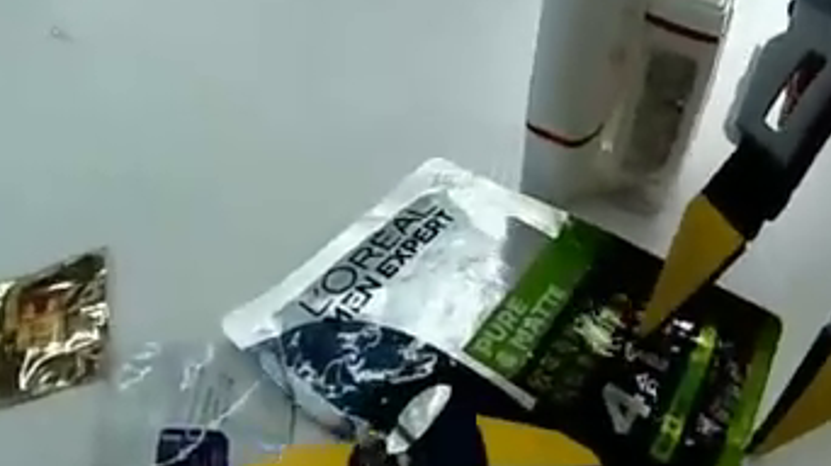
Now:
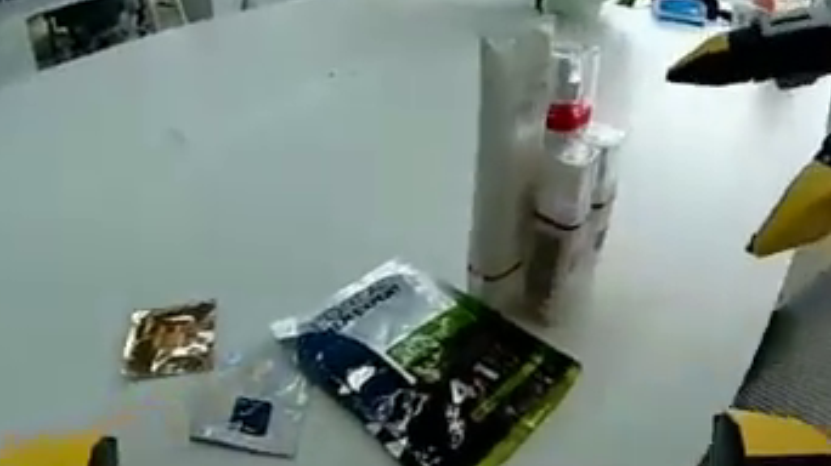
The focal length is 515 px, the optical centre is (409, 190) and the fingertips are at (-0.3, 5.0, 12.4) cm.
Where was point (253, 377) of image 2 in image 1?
[184, 384]
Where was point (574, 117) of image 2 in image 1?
out of view
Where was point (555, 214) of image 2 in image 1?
[690, 17]
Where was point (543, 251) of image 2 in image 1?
[658, 82]
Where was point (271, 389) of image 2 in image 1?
[218, 404]
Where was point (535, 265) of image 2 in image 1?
[645, 109]
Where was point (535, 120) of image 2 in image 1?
out of view
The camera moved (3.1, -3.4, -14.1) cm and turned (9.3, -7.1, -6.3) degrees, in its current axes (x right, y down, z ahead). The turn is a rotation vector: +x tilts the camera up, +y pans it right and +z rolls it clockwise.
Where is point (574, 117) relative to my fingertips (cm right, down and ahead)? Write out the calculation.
In image 1: out of view, so can't triangulate
Depth ≈ 29.1 cm
Right of the camera ≈ 9.7 cm
Down from the camera ≈ -4.3 cm
Offset = (right, down, depth) - fingertips = (9.7, -4.3, 29.1) - (-0.3, 5.0, 12.4) = (10.0, -9.3, 16.7) cm
Between the fingers? no
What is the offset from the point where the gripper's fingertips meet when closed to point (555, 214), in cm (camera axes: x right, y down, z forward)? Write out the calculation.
In image 1: (690, 17)
Lens distortion: too large to triangulate
Depth ≈ 27.6 cm
Right of the camera ≈ 8.0 cm
Down from the camera ≈ 1.3 cm
Offset = (right, down, depth) - fingertips = (8.0, 1.3, 27.6) - (-0.3, 5.0, 12.4) = (8.3, -3.7, 15.2) cm
Between the fingers? no
